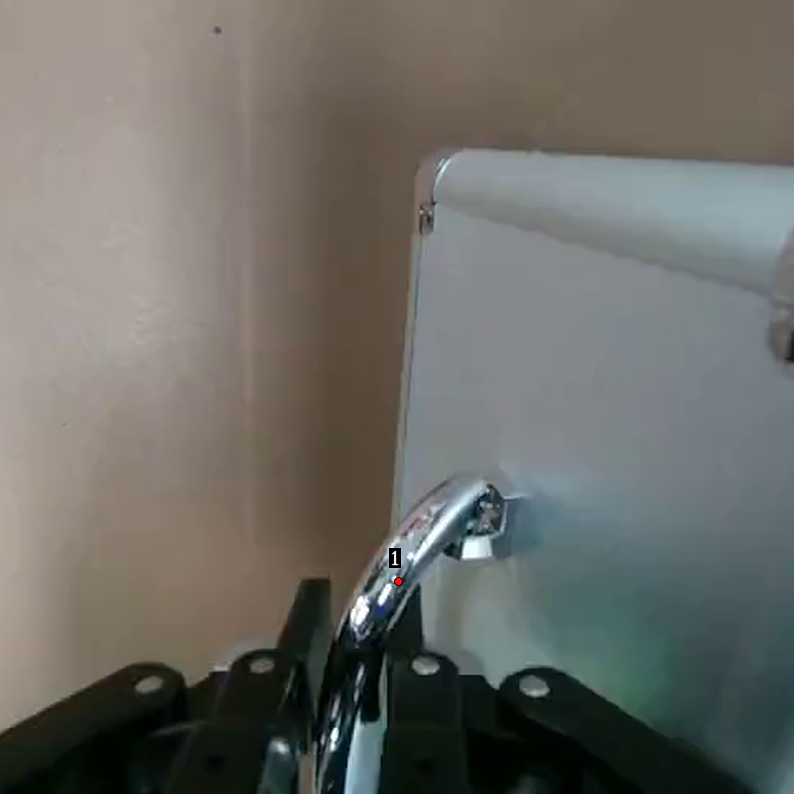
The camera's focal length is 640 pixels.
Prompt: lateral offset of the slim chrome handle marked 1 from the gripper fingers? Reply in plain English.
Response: 9 millimeters right to line up with the slim chrome handle marked 1.

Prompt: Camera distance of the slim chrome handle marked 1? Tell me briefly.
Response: Somewhere near 143 millimeters.

